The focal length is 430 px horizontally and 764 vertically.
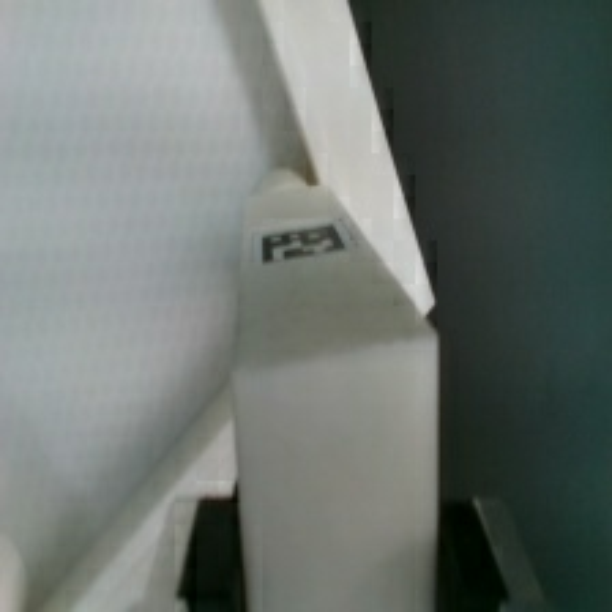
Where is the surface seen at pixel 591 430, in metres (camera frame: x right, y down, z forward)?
(0.158, 0.041, 0.243)

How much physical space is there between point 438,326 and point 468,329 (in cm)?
1.6

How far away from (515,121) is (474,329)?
6.0cm

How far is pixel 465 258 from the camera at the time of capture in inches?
8.43

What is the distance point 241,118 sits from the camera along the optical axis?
0.18 m

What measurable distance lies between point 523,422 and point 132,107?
213mm

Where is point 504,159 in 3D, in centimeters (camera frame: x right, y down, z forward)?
(9.3, -3.8, 20.9)

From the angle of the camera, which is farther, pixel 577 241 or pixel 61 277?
pixel 577 241

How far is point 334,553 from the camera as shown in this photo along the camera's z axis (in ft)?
0.24

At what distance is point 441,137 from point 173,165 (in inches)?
4.77

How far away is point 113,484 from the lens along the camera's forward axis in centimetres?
20.3

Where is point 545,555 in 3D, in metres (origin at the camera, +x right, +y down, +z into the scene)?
(0.137, 0.084, 0.253)

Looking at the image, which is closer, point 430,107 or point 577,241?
point 430,107

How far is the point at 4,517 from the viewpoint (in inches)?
7.75

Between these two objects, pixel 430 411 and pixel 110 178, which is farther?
pixel 110 178

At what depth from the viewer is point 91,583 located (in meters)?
0.19

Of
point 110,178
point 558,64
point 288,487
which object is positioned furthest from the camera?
point 558,64

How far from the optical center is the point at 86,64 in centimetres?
17.3

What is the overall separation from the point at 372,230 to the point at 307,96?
0.131 feet

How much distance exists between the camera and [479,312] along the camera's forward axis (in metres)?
0.22

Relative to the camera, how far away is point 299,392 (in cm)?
6.8

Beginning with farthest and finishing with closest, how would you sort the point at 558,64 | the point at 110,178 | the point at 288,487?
the point at 558,64 > the point at 110,178 > the point at 288,487
